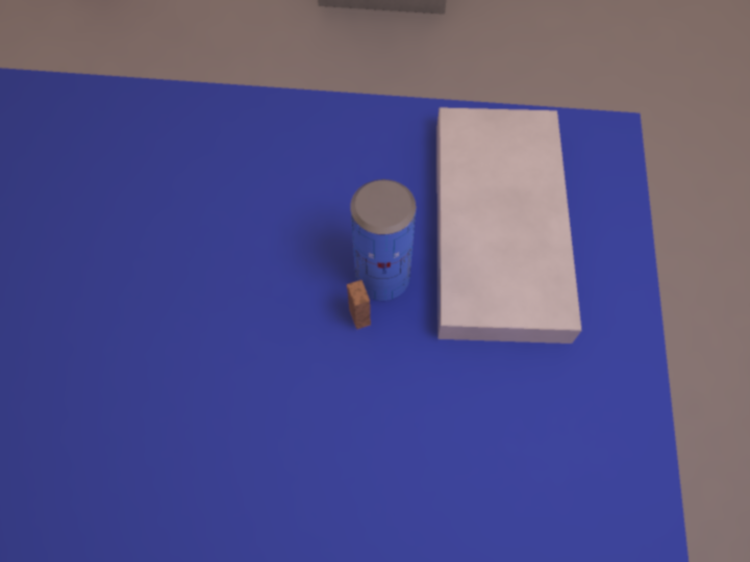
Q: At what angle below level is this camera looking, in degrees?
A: 63°
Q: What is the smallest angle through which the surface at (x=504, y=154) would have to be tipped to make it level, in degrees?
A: 0°
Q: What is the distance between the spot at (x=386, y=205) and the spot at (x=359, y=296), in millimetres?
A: 92 mm
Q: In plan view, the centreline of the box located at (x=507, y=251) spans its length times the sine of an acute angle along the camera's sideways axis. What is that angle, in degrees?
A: 3°
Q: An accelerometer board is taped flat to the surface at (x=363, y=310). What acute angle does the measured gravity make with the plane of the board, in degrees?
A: 0°
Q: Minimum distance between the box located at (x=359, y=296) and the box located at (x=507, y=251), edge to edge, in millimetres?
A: 64 mm
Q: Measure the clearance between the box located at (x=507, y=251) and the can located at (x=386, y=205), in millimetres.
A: 28 mm
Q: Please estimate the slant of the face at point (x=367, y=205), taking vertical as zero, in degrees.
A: 90°
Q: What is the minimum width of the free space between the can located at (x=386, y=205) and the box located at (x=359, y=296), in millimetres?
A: 8 mm
